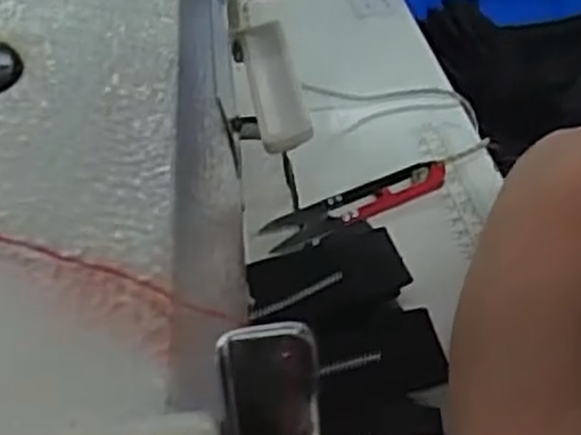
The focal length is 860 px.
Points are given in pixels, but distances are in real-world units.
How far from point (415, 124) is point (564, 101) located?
0.413 m

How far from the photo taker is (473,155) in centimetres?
48.1

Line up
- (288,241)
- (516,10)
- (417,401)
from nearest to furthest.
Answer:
(417,401) → (288,241) → (516,10)

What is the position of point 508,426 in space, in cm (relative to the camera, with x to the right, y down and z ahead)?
(7.1, 6.8, 27.5)

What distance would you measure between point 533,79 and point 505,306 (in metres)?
0.583

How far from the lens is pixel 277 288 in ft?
1.257

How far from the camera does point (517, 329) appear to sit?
33.2 centimetres

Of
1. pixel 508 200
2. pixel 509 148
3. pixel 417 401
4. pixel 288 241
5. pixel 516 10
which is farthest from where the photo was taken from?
pixel 516 10

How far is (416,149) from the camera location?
0.500 meters

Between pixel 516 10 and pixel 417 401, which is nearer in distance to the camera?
pixel 417 401

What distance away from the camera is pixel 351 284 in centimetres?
37.2

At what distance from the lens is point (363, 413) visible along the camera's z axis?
34.3cm

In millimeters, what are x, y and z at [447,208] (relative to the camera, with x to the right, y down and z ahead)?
(82, -4, 448)

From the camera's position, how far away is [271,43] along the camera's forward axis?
1.522ft

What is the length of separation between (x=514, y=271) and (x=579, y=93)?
56.6 centimetres

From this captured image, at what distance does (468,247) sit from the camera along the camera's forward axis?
42.5 cm

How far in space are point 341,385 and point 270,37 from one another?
8.10 inches

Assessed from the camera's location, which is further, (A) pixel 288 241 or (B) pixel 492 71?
(B) pixel 492 71

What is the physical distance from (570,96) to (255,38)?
504 mm

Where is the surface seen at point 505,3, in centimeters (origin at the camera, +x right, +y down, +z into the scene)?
(22.9, -22.8, 90.1)

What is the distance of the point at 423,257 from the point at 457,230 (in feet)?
0.099

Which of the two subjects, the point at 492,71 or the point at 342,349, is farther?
the point at 492,71

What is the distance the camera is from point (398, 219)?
1.436 feet
